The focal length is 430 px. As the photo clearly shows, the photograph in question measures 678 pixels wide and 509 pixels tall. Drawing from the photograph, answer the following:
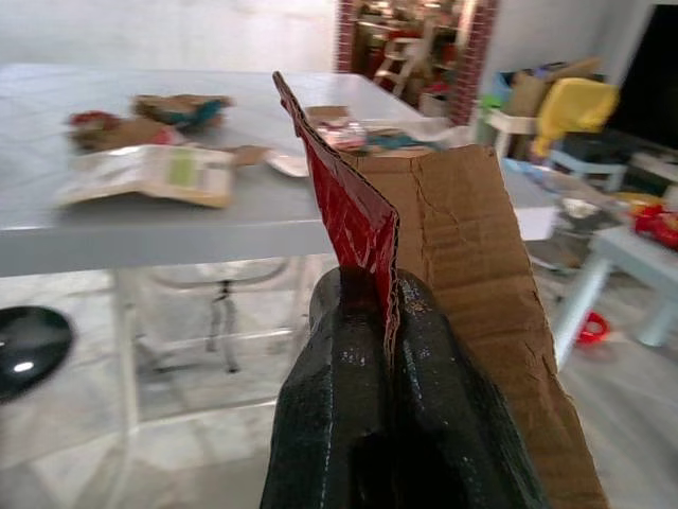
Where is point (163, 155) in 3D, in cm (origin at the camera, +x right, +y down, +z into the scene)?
(-18.4, -10.1, 44.0)

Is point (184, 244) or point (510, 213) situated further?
point (184, 244)

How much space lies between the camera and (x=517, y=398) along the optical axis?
102 millimetres

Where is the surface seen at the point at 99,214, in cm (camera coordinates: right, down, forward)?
(-21.4, -3.5, 37.6)

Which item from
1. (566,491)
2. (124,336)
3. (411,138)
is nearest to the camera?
(566,491)

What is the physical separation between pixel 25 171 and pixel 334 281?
51.0 centimetres

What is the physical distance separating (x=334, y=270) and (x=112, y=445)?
43.08 inches

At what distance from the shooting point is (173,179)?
1.296 feet

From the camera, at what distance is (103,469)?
920mm

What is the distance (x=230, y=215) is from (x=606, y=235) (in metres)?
0.96

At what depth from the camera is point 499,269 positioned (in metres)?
0.12

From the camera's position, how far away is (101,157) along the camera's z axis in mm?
444

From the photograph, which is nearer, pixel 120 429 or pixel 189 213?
pixel 189 213

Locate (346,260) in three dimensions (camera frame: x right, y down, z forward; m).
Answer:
(0.001, 0.002, 0.130)

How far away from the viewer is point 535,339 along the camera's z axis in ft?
0.36

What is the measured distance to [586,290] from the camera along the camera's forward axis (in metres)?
1.10

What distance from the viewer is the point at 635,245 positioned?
0.99 metres

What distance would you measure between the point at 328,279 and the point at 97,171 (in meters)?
0.41

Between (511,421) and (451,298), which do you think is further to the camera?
(451,298)

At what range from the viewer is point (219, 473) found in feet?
3.04

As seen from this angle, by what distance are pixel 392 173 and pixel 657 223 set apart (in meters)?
1.11

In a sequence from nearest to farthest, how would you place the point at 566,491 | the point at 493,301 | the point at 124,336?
1. the point at 566,491
2. the point at 493,301
3. the point at 124,336
